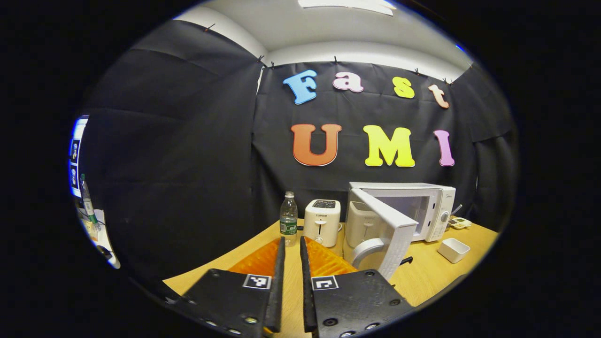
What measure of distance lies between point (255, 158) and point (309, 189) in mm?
385

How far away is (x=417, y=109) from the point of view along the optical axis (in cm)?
72.1

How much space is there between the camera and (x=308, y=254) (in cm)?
10.2

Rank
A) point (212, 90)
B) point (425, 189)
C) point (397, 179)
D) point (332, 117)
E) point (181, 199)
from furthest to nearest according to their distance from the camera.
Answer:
point (332, 117) → point (397, 179) → point (212, 90) → point (181, 199) → point (425, 189)

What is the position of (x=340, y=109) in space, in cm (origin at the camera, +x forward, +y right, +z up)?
(85.8, 27.0, 45.3)

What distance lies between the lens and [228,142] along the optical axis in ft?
2.455

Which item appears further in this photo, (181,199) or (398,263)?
(181,199)

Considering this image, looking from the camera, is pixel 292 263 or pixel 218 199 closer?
pixel 292 263

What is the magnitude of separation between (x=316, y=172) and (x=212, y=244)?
0.755 metres

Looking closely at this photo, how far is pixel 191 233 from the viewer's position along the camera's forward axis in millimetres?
548

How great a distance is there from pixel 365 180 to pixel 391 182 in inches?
6.54

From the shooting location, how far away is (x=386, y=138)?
0.782 meters

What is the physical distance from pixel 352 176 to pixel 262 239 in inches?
23.73

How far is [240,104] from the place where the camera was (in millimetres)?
791

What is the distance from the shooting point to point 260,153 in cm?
87.1

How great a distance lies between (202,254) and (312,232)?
0.641 metres

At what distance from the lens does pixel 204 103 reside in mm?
609

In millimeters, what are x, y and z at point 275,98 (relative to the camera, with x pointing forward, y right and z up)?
(934, -159, 585)

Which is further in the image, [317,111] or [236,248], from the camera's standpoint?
[317,111]

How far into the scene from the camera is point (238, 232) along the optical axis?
2.537 feet

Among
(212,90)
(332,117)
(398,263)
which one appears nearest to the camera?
(398,263)

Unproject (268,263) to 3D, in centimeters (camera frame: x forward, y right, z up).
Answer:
(8.9, -2.2, -7.6)

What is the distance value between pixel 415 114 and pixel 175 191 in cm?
148.9
